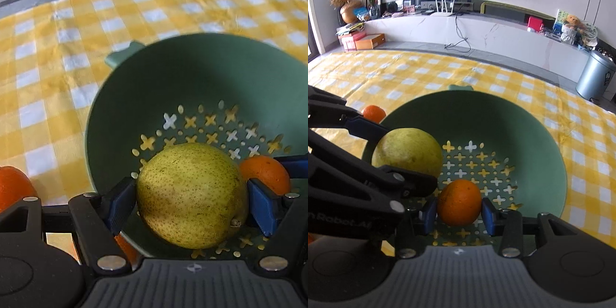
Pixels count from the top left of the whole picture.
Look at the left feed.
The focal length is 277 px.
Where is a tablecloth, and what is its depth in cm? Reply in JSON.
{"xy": [7, 76], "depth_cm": 27.4}
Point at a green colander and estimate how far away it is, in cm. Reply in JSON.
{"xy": [266, 76], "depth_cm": 24.6}
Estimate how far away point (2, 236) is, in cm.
6.1
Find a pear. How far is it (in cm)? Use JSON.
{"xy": [192, 196], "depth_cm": 12.2}
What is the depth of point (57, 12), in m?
0.354
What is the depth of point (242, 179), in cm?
13.9
